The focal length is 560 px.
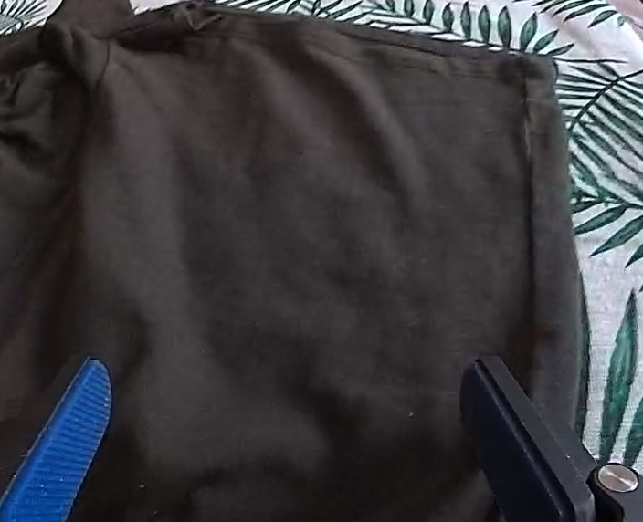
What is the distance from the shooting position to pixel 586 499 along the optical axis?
0.073 metres

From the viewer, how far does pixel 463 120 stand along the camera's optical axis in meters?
0.273

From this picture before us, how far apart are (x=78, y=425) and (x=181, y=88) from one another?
230 millimetres

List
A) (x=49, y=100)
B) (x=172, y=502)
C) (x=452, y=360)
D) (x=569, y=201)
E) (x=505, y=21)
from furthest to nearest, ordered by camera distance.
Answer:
1. (x=505, y=21)
2. (x=49, y=100)
3. (x=569, y=201)
4. (x=452, y=360)
5. (x=172, y=502)

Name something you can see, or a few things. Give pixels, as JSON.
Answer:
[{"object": "pants", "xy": [253, 234]}]

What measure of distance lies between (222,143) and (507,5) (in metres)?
0.252

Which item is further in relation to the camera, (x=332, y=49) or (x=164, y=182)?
(x=332, y=49)

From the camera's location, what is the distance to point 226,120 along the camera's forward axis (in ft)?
0.893

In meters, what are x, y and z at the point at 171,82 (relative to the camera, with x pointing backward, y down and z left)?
(-0.295, -0.094, 0.079)

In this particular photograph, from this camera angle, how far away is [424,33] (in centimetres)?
35.4

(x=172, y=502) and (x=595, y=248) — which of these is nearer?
(x=172, y=502)

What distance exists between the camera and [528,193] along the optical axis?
0.763 ft

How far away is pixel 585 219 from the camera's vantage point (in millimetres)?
219

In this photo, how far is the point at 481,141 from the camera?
259 millimetres

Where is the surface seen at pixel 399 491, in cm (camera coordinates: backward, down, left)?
(-14.2, 5.9, -2.0)

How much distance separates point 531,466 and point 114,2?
39.8 cm

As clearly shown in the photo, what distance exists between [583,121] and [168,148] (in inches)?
7.95

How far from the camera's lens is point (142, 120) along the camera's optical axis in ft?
0.861
